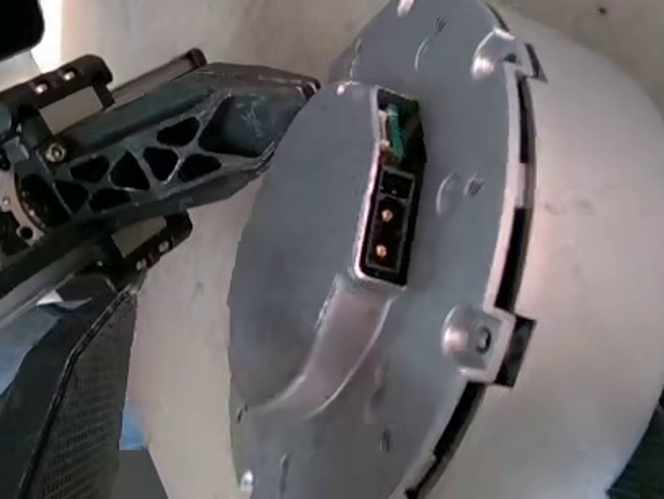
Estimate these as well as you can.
Order the spot at pixel [41, 181] and the spot at pixel [343, 222] by distance to the camera: which is closest?
the spot at pixel [343, 222]

I'm wondering how far the spot at pixel [407, 238] is from the housing seen at [405, 315]. Round it. Spell it out.
one centimetre

Along the viewing direction, how far away is the housing seen at [405, 315]? Round it. Spell it out.
eight centimetres

Guess how far the spot at pixel [118, 359] is from the lens. Round it. Spell it out.
nine centimetres

Tell me if the spot at pixel [420, 180] is beyond 14 centimetres from the camera.
no

